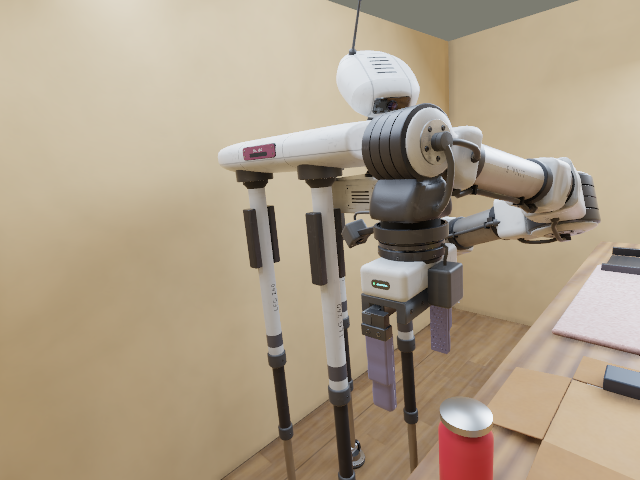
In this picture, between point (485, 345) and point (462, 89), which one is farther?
point (462, 89)

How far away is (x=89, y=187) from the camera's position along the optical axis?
1023 millimetres

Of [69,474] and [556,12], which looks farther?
[556,12]

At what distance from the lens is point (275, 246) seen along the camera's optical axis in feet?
3.451

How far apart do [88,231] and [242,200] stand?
0.524 metres

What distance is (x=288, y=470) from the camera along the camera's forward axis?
119.8 cm

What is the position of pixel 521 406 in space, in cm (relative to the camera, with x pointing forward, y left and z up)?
(63.7, -36.0, -29.8)

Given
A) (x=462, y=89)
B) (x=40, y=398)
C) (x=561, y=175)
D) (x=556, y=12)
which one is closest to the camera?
(x=561, y=175)

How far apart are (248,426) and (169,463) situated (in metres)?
0.330

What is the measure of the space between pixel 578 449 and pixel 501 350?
1.791 meters

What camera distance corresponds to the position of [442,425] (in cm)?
49.1

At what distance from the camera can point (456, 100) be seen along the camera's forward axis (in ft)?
7.920

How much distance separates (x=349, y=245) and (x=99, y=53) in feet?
3.405

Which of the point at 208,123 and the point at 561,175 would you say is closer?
the point at 561,175

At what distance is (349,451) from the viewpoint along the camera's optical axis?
94.5cm

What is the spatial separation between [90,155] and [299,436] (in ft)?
4.592

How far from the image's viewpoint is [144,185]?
3.696 feet

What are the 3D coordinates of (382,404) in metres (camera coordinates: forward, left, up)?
(0.327, -0.057, -0.151)

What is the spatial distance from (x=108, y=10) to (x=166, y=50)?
0.172 metres

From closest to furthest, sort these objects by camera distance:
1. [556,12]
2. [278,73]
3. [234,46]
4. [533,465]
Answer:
[533,465], [234,46], [278,73], [556,12]

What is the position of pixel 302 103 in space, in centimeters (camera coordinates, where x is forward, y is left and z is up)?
(154.5, 7.6, 59.1)

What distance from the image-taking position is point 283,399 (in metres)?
1.134

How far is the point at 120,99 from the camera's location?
105.7 cm
